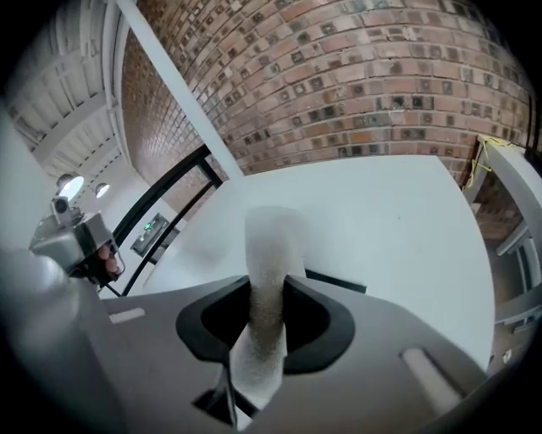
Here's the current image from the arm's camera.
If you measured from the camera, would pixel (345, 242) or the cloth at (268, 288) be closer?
The cloth at (268, 288) sits closer.

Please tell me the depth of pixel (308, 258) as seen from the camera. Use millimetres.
Estimated at 180 mm.

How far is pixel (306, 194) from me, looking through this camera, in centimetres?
Depth: 28.4 cm.

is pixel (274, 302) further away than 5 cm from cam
yes

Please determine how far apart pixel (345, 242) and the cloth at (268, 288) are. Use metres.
The distance is about 0.138 m.

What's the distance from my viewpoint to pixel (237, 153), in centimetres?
Pixel (237, 153) sits about 83.0 cm away.

